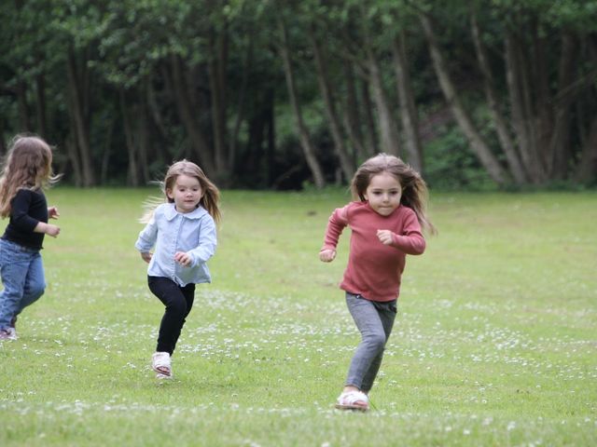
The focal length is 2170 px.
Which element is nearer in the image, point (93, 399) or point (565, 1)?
point (93, 399)

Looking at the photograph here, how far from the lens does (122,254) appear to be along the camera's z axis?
4678 centimetres

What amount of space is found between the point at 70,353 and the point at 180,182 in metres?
3.62

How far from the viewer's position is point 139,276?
39656mm

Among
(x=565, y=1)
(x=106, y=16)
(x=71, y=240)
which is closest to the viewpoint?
(x=71, y=240)

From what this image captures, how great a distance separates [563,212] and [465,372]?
3933 centimetres

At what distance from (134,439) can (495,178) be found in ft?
212

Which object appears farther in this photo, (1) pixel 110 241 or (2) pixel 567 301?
(1) pixel 110 241

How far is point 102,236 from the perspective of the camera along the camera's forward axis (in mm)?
53719

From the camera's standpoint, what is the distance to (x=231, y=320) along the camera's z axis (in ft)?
94.3

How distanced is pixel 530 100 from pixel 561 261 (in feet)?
102

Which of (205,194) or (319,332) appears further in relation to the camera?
(319,332)

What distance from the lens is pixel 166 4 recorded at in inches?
2717

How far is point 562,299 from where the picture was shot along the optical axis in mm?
36125

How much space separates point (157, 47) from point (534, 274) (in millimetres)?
31752

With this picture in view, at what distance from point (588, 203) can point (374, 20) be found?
13589mm

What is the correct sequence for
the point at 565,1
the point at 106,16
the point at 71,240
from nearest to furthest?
the point at 71,240, the point at 565,1, the point at 106,16

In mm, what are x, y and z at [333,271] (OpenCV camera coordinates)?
(699, 960, 43312)

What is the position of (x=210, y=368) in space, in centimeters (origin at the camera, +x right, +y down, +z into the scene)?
(-86, 141, 2103)

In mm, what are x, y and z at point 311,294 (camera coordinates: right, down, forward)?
(208, 1180, 35844)

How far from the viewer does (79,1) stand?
75812mm

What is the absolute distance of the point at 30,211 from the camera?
22094 millimetres

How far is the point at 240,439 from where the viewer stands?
12.8 metres
